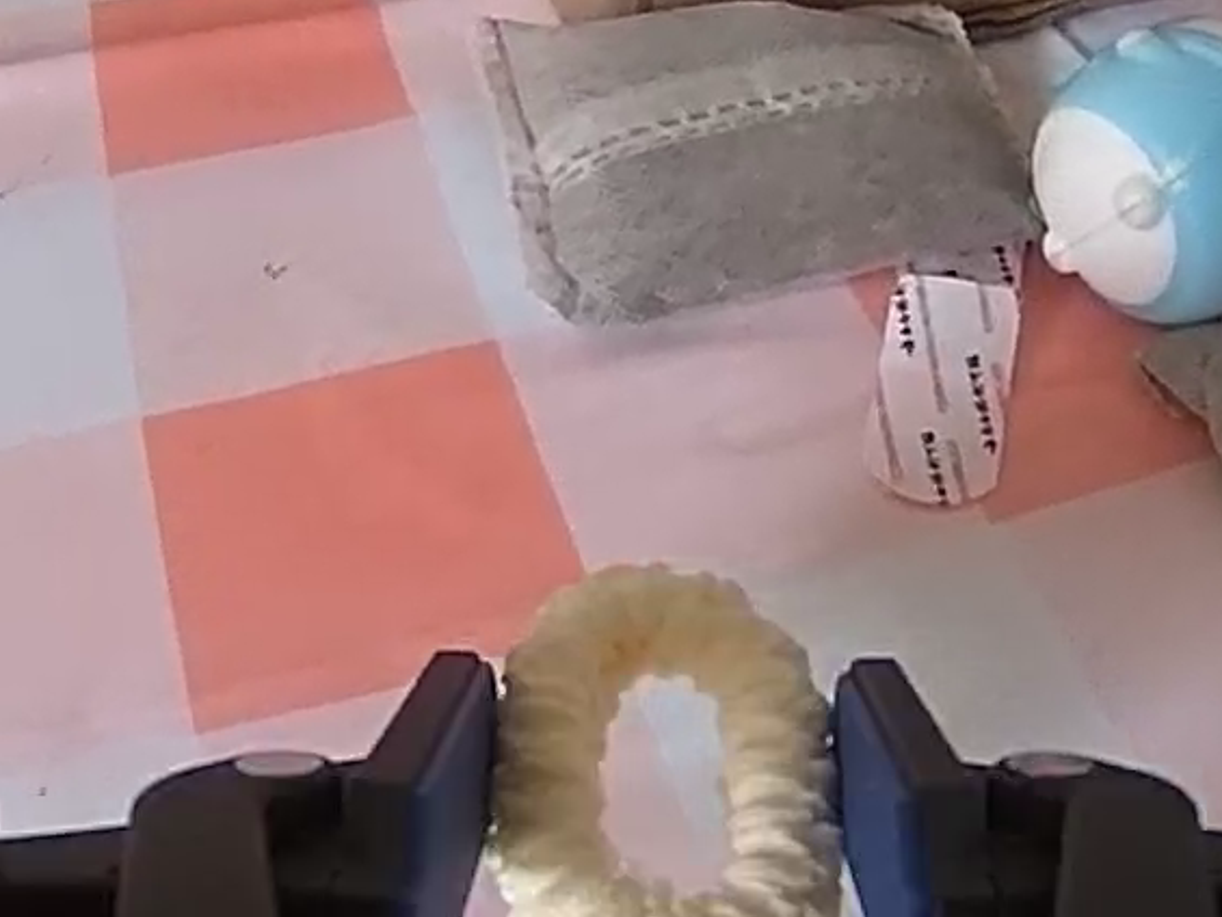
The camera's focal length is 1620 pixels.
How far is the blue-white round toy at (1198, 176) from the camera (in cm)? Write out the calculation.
Real span ≈ 4.4 cm
Opposite edges: (1195, 322), (1202, 23)
Span in the image = √((1202 − 1195)² + (322 − 23)²) = 299 px
Depth = focal length × real span ÷ span in the image = 1620 × 4.4 ÷ 299 = 23.8 cm
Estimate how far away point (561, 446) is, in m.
0.230
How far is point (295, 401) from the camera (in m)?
0.234
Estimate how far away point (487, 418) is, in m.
0.233
